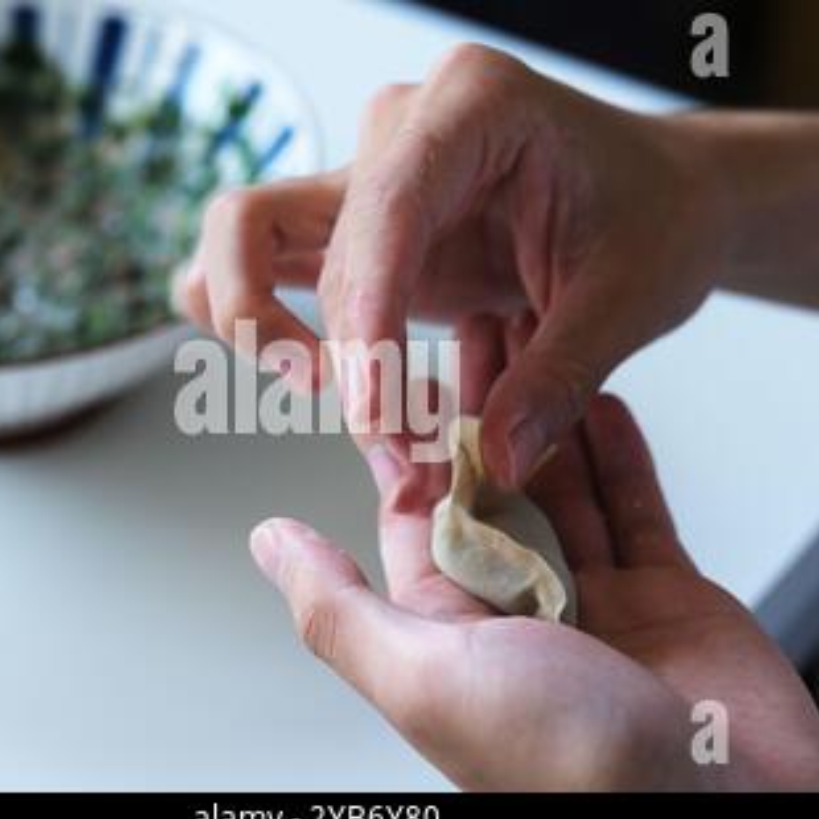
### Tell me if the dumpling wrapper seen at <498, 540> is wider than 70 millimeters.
no

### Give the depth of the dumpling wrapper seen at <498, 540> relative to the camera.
about 785 millimeters

